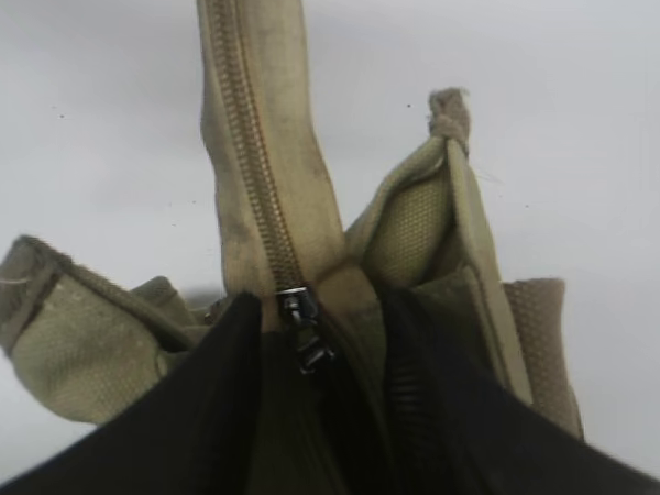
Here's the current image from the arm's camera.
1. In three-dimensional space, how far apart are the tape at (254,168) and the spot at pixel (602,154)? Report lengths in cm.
That's roughly 26.0 cm.
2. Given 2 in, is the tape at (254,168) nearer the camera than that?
No
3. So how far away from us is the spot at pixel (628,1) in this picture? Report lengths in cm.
The depth is 31.2 cm.
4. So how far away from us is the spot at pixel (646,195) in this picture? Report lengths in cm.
30.4 cm or so.
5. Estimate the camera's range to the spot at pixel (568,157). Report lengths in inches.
12.0 in or so.
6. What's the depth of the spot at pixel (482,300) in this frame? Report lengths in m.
It's 0.108 m away.
